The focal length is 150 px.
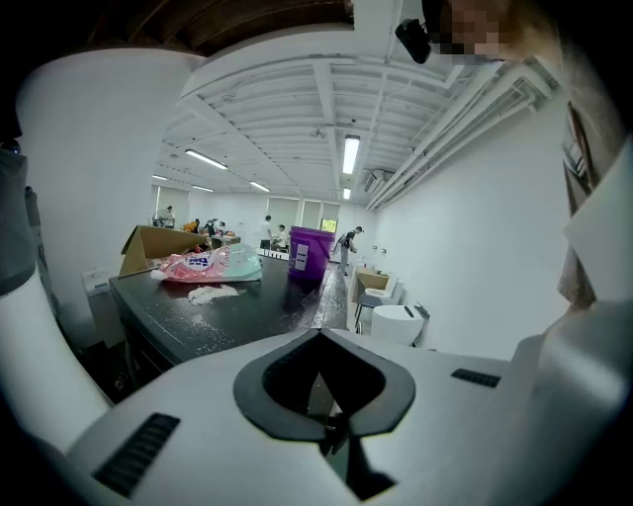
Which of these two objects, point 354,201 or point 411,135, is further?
point 354,201

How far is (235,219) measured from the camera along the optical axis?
4.489 meters

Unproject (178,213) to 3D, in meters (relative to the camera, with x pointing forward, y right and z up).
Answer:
(3.769, -4.444, 1.367)

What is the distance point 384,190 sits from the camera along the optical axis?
306.9 centimetres

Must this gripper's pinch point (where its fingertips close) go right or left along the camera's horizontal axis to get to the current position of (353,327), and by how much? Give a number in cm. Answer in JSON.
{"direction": "right", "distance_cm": 55.0}

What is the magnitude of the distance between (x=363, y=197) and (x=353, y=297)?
3000mm

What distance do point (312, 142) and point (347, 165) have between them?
785mm

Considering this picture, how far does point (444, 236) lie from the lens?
1.525 meters

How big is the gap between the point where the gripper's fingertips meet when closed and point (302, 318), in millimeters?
164

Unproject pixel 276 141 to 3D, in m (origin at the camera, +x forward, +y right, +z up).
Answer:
(2.377, -0.736, 2.156)

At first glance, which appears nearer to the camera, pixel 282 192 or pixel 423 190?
pixel 423 190

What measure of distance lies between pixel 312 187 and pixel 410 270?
3.476 m

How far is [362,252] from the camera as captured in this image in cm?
458.8

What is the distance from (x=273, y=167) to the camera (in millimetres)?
3538

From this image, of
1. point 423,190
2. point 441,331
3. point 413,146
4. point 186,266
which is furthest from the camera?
point 423,190

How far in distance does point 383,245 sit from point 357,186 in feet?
5.880

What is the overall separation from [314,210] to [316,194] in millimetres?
500

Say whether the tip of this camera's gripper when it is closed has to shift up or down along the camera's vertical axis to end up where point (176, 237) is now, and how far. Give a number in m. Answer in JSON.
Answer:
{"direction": "up", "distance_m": 0.165}

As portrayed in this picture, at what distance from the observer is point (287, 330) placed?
218 millimetres

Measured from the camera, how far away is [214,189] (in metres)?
4.114

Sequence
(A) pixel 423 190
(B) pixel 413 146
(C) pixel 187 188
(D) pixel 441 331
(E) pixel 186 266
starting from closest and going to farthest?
(E) pixel 186 266
(D) pixel 441 331
(B) pixel 413 146
(A) pixel 423 190
(C) pixel 187 188

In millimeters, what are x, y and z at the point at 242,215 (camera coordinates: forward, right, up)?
(4472, -2344, 1293)

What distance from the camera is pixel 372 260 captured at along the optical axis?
171.58 inches

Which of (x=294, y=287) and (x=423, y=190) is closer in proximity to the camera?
(x=294, y=287)

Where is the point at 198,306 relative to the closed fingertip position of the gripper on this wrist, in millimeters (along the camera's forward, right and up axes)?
(107, -214, -36)

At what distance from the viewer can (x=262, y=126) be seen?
1901 millimetres

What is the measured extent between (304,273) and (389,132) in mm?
2412
